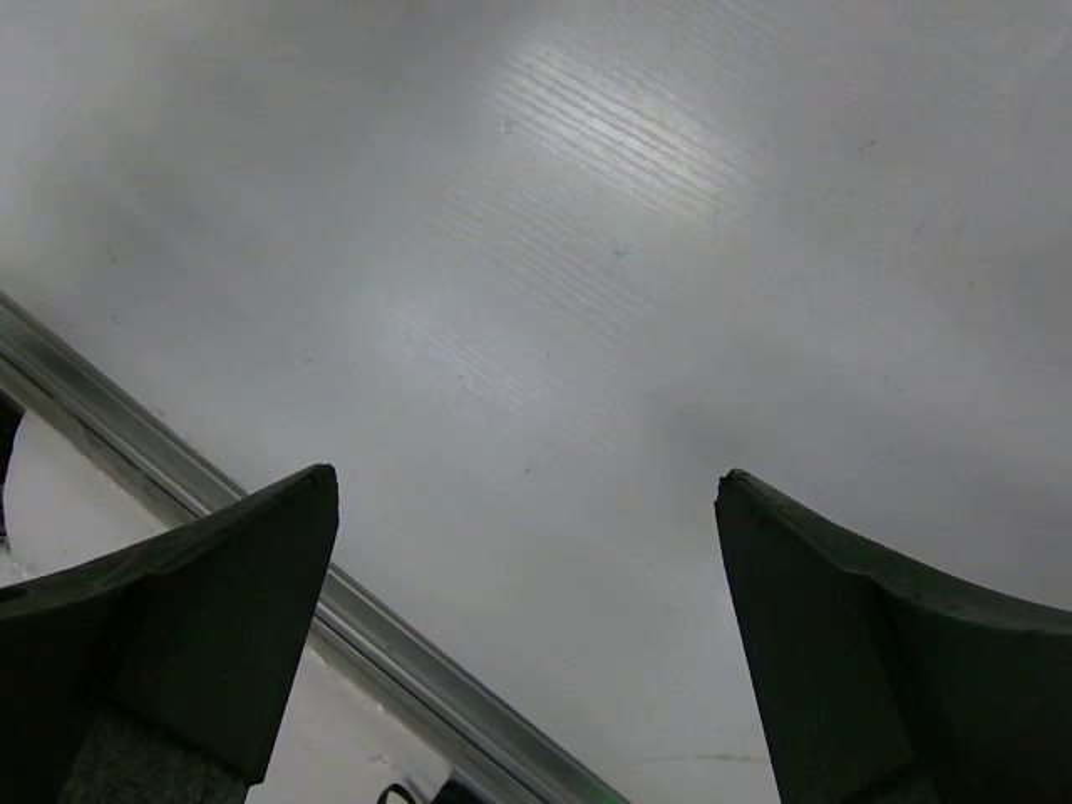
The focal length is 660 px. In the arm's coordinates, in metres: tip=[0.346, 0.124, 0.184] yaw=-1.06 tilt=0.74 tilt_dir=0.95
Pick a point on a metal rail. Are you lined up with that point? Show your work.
Metal rail: pixel (499, 754)
Where the gripper would land if lowered vertically: (673, 365)
Error right in the image ≈ -0.098 m
Error up in the image ≈ -0.249 m
Image right, in the arm's axes = (cos(yaw), sin(yaw)) = (cos(-1.06), sin(-1.06)) = (0.489, -0.872)
Image up, in the arm's axes = (-sin(yaw), cos(yaw)) = (0.872, 0.489)
Move = error right · image right + error up · image up = -0.098 · (0.489, -0.872) + (-0.249) · (0.872, 0.489) = (-0.265, -0.036) m
New position = tip + move = (0.346, 0.124) + (-0.265, -0.036) = (0.081, 0.088) m
Distance to move = √((-0.265)² + (-0.036)²) = 0.267 m
Lined up (within 0.02 m)? 0.267 ≥ 0.02, so no
